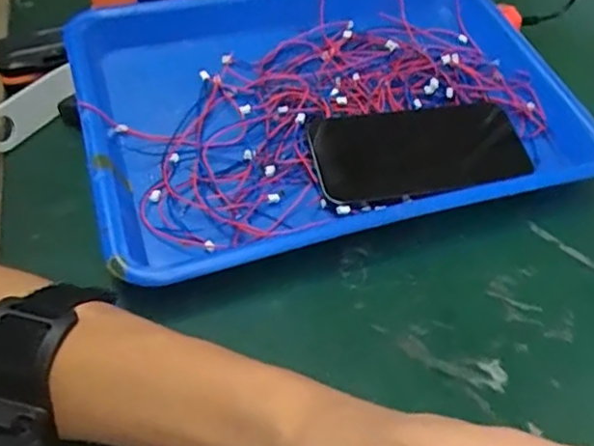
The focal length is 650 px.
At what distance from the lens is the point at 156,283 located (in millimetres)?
354

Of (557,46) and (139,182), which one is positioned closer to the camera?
(139,182)

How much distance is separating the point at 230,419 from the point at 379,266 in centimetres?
16.4

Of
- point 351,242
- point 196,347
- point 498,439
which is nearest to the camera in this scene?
point 498,439

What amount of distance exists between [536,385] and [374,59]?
272 mm

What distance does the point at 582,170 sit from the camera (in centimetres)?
41.2

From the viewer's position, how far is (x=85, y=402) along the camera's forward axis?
0.274 metres

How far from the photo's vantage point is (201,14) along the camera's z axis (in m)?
0.504

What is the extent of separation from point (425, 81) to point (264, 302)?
219 mm

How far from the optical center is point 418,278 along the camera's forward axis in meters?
0.374

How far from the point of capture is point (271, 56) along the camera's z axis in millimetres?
499

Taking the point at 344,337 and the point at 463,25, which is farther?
the point at 463,25

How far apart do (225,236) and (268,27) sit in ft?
0.678

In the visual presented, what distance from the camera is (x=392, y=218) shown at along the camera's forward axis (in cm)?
38.7

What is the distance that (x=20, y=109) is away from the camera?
0.481 metres

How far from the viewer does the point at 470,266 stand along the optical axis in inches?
14.95

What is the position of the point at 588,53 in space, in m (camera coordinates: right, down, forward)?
(0.433, -0.251, 0.938)

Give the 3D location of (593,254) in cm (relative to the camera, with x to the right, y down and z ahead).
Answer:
(18.2, 1.9, 39.2)

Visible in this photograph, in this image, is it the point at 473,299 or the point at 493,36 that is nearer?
the point at 473,299

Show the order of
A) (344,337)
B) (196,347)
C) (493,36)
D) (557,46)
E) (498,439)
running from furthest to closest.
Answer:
(557,46) → (493,36) → (344,337) → (196,347) → (498,439)

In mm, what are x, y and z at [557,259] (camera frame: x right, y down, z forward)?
(158, 22, 388)

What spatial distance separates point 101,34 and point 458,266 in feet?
0.996

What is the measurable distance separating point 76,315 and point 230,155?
177 millimetres
